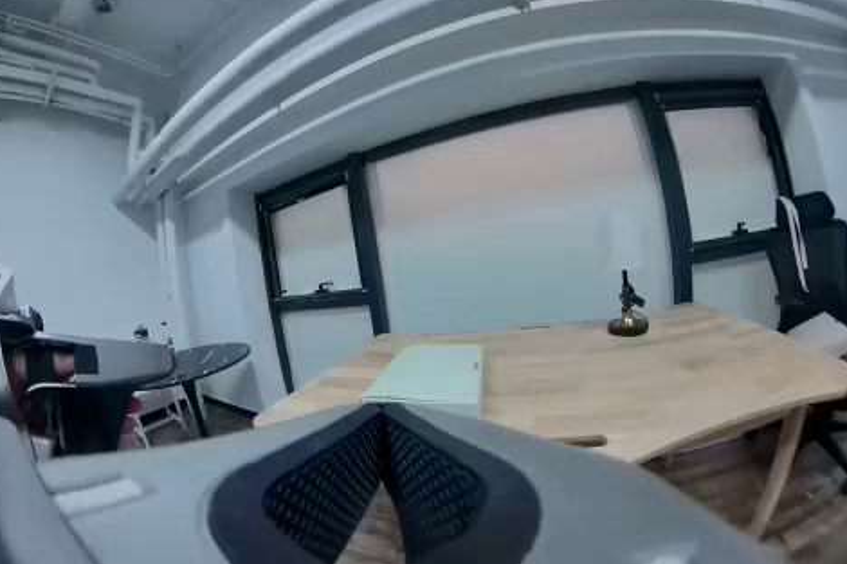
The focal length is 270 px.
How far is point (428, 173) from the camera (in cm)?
145.3
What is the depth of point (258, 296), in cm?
188.3
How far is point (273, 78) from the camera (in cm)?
101.4
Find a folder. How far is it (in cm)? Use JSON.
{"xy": [428, 373], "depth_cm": 60.5}
